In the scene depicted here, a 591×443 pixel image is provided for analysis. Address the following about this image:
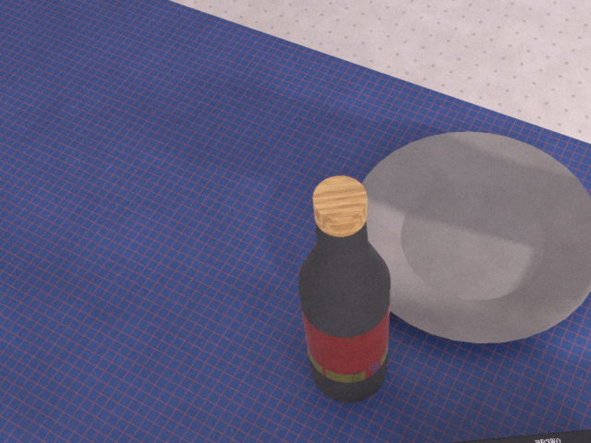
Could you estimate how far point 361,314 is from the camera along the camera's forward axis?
0.511 metres

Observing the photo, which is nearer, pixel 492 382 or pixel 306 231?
pixel 492 382

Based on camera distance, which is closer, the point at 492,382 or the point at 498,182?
the point at 492,382

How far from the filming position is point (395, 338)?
654mm

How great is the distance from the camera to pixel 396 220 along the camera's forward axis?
709 millimetres

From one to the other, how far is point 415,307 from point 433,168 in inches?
5.67

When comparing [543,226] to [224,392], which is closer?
[224,392]

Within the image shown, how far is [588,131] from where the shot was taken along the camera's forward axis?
169.3cm

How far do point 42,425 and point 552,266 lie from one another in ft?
1.404

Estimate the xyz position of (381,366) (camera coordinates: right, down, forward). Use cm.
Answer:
(6.4, 10.7, 60.2)

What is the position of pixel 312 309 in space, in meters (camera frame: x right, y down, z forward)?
(0.011, 0.056, 0.518)

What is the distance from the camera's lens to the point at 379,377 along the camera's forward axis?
611mm

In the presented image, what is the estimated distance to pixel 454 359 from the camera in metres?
0.640

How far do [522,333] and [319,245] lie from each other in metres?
0.230

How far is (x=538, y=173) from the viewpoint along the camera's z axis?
0.716 m

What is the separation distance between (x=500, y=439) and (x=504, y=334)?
0.106 meters

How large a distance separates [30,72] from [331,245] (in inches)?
20.26

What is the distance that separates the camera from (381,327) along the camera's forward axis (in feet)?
1.787

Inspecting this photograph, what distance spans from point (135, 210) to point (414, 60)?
4.020ft

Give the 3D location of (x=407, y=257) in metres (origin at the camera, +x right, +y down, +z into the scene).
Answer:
(0.095, 0.031, 0.690)

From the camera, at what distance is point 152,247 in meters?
0.720
